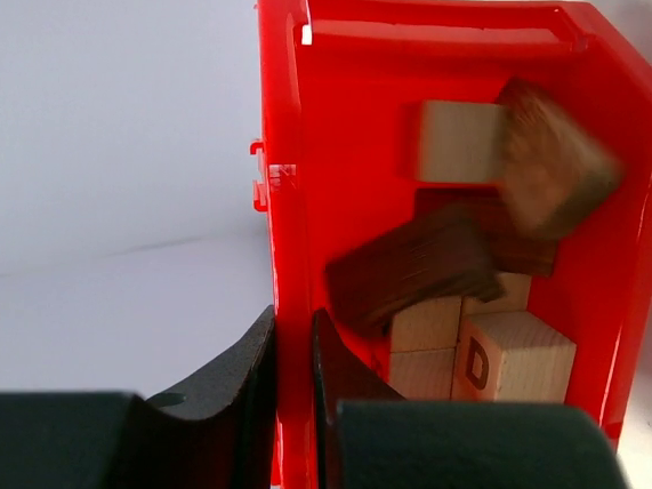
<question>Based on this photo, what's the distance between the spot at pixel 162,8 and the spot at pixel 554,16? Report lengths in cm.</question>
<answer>35.8</answer>
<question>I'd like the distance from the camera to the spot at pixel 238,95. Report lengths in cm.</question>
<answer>51.2</answer>
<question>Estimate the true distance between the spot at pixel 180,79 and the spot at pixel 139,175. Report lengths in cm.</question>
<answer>14.9</answer>
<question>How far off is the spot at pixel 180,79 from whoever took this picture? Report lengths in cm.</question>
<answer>46.8</answer>
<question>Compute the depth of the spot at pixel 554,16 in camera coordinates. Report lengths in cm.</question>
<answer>16.4</answer>
